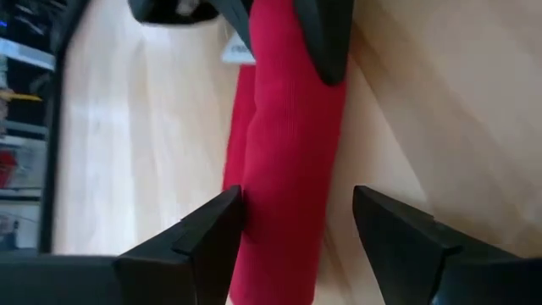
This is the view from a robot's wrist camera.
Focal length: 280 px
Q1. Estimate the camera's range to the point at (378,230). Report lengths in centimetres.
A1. 8.7 centimetres

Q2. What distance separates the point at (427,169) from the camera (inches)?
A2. 4.3 inches

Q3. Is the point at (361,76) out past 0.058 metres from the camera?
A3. yes

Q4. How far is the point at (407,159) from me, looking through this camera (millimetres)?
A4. 114 millimetres

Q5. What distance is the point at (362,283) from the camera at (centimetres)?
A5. 11.6 centimetres

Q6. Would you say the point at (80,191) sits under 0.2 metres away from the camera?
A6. no

